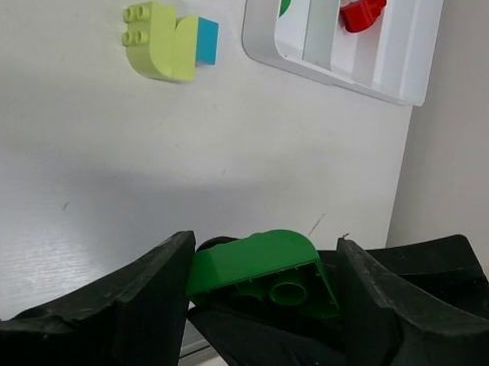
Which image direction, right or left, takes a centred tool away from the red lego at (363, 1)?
left
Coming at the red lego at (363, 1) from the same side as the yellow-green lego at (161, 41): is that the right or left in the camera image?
left
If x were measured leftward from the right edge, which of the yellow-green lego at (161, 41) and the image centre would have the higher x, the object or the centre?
the object
